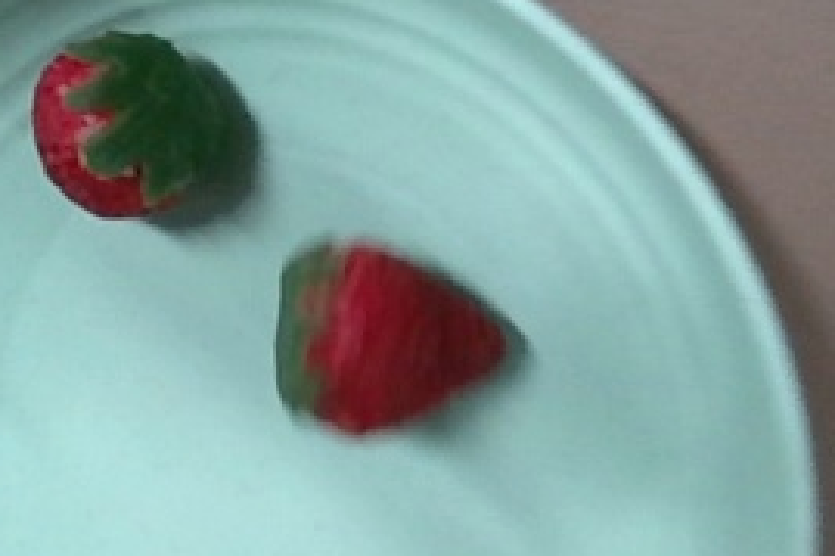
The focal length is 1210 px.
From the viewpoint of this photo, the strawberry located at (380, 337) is one hundred eighty-five millimetres away.
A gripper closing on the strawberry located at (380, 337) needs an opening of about twenty-seven millimetres.
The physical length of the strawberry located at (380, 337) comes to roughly thirty-nine millimetres.
